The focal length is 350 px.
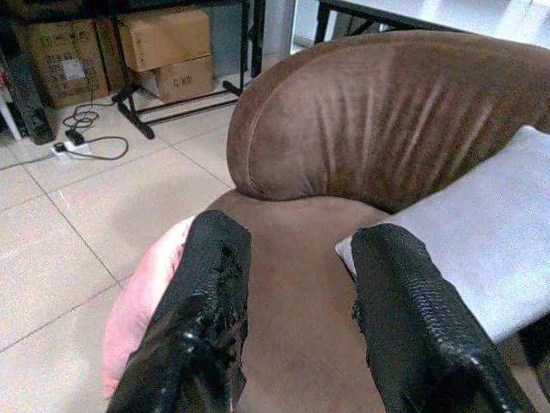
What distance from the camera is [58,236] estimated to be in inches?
45.83

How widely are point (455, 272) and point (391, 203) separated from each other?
34.1 cm

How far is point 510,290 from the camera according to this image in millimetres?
444

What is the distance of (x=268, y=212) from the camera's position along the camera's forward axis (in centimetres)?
76.3

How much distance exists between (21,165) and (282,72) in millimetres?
1278

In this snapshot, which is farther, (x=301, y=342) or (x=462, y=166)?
(x=462, y=166)

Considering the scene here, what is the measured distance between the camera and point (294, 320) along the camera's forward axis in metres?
0.549

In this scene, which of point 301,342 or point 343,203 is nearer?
point 301,342

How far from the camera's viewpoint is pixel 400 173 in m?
0.757

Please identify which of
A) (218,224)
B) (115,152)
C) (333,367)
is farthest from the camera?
(115,152)

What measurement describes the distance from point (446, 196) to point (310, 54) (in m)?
0.413

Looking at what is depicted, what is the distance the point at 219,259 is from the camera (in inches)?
2.86

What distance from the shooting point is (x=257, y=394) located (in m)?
0.489

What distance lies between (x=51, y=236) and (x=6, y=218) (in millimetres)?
194

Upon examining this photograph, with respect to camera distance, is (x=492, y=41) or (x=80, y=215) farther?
(x=80, y=215)

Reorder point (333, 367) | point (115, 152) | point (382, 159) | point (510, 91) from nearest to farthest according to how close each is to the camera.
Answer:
point (333, 367) → point (510, 91) → point (382, 159) → point (115, 152)

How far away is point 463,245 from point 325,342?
0.243 metres

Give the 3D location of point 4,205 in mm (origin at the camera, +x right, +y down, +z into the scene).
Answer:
(-985, 0, 1250)

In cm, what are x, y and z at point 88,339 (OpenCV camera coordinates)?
(-50.0, 35.4, 91.4)

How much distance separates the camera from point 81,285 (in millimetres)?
1031

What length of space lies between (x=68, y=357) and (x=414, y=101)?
1.020 metres

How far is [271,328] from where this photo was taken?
543mm

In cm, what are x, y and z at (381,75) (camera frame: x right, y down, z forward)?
(21.7, -27.2, 73.2)
